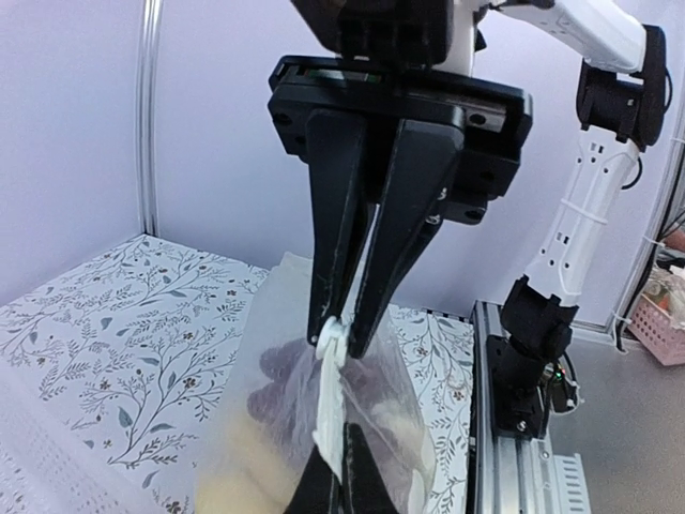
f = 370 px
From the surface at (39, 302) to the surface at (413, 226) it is 24.6 inches.
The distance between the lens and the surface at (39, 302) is 17.8 inches.
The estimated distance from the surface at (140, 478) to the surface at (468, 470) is 12.8 inches.
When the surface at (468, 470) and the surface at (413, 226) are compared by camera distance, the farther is the surface at (468, 470).
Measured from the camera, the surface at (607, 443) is 13.0 inches away.
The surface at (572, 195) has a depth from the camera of 13.2 inches.
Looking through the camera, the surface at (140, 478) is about 10.2 inches away.
